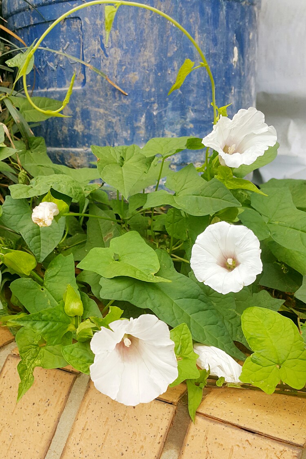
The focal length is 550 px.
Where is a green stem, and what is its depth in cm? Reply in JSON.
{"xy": [88, 215], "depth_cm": 50.3}
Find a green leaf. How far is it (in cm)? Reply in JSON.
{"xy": [174, 303], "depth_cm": 43.5}
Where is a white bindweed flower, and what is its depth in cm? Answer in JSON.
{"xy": [133, 360], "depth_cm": 37.4}
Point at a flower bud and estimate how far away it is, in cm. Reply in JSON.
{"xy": [44, 214], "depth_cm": 44.7}
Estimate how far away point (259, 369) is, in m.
0.394
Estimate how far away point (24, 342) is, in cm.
42.8
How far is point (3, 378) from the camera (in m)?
0.452
